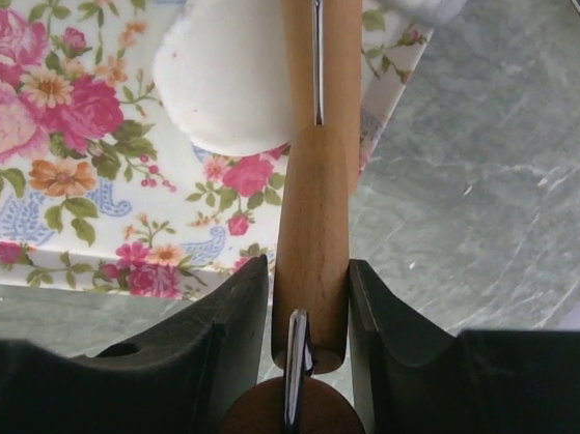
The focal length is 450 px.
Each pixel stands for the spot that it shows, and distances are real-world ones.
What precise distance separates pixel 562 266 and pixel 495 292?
82mm

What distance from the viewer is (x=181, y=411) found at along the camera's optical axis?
0.071 m

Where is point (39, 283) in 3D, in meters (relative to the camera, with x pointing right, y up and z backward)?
(-0.116, -0.031, -0.217)

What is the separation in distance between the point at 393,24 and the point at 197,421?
0.209m

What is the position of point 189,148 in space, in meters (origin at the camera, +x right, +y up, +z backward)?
(-0.048, 0.033, -0.223)

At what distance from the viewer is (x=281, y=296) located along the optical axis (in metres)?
0.128

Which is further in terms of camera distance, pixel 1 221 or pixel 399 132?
pixel 399 132

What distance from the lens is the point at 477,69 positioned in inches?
10.23

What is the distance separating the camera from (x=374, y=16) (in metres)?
0.220

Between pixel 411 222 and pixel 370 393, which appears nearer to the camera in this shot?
pixel 370 393

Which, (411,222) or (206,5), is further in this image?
(411,222)

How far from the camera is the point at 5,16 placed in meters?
0.171

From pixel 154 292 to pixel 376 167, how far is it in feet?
0.476

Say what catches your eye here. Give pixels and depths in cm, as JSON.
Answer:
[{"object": "roller", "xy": [316, 204], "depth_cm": 14.4}]

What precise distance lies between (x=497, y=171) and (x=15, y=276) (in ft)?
0.972

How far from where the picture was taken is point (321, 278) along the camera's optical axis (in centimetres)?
12.9

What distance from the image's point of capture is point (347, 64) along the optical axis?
0.175 metres

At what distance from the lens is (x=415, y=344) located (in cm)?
7.5
